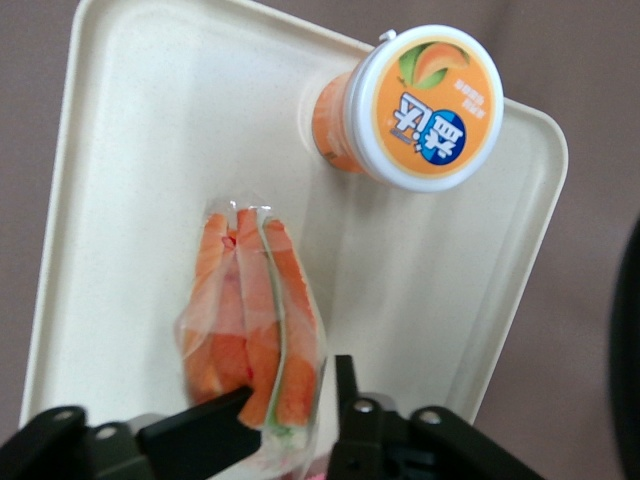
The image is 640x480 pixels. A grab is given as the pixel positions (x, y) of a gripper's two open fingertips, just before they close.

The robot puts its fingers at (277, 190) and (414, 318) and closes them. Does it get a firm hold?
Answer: No

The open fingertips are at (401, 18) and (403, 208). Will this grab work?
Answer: Yes

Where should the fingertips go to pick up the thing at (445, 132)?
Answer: [[386, 14], [405, 210]]

